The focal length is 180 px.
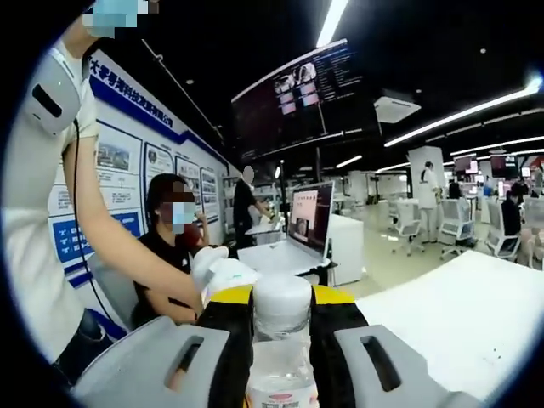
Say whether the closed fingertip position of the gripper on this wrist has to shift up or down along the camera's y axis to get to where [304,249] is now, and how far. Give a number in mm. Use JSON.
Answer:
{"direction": "down", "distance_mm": 99}

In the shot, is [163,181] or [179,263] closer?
[163,181]

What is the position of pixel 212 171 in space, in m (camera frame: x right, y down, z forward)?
(-1.670, -0.899, 4.195)

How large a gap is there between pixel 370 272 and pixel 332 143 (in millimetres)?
2313

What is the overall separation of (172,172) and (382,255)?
366.1cm

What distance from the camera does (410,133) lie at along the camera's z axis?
3344 mm

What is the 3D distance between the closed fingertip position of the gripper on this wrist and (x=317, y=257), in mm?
442

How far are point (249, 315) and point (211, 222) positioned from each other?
402.7cm

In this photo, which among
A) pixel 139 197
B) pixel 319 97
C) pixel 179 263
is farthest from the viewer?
pixel 139 197

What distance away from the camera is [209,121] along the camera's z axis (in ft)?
10.87

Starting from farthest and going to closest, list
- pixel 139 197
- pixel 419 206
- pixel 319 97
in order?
pixel 419 206, pixel 139 197, pixel 319 97

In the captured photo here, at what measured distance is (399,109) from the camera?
2.24 metres

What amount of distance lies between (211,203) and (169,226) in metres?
3.49

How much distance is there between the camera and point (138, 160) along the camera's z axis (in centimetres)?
143.9

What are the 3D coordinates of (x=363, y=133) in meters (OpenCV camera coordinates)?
(0.236, -0.211, 0.439)

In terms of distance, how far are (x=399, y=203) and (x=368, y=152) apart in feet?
7.21

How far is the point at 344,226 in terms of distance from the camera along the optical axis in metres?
1.86

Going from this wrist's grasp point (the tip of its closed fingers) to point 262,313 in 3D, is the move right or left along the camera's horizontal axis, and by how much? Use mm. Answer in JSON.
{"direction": "left", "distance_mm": 22}

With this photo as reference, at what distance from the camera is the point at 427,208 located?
2375 mm

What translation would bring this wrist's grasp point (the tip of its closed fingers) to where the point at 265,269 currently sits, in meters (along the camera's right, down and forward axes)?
(-0.056, 0.140, 0.407)

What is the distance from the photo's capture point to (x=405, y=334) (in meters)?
0.28

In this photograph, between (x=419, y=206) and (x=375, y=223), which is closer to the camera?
(x=419, y=206)

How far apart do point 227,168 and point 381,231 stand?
4697 mm

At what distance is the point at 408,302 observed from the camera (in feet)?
1.32

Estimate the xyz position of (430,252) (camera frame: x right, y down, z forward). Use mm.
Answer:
(2620, 779, 2229)

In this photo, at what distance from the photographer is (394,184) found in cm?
433.1

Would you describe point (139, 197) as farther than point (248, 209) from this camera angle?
No
